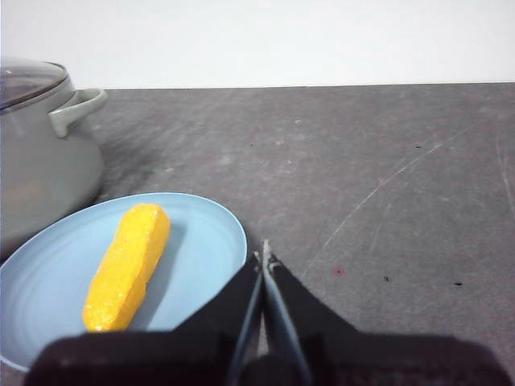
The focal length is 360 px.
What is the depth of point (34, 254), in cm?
31.8
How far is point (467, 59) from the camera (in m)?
0.667
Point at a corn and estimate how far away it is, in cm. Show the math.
Position in the image: (134, 251)
Endpoints: (103, 258), (148, 280)
Size in the image = sqrt((148 - 103)^2 + (280 - 258)^2) = 50 px
True size: about 3.9 cm
Distance from the camera = focal length * true size / size in the image = 360 * 3.9 / 50 = 28.1 cm
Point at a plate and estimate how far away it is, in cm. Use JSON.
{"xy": [45, 277], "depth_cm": 30.7}
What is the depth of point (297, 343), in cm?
7.5
